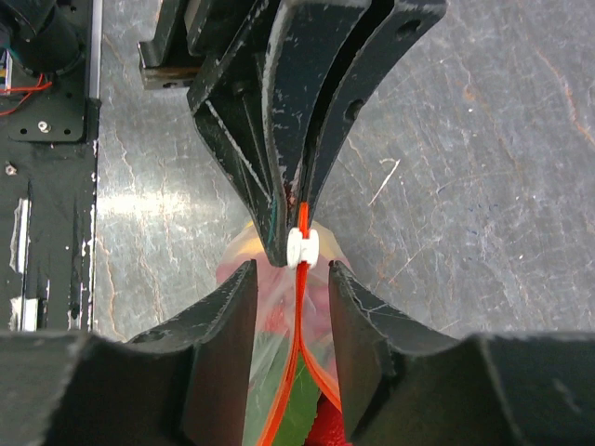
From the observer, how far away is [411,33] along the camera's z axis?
10.3 cm

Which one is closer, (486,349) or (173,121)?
(486,349)

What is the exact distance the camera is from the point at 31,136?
359mm

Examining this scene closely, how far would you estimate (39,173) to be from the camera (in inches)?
14.20

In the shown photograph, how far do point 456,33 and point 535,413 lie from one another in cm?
54.5

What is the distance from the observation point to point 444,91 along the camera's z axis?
0.451 metres

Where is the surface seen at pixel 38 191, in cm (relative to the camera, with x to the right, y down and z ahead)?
(-25.8, -3.2, 35.8)

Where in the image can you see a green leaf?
[310, 418]

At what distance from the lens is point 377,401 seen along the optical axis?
6.1cm

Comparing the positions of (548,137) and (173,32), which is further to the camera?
(548,137)

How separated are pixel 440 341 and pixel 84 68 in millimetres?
439

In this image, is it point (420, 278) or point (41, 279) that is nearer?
point (41, 279)

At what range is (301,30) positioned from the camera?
0.085 meters

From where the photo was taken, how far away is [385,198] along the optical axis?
41.5 cm

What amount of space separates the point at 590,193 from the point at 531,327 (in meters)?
0.195

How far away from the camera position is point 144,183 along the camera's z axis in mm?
377

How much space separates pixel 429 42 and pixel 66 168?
1.479 feet

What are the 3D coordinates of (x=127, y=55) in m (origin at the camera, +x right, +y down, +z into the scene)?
(-0.187, -0.186, 0.396)
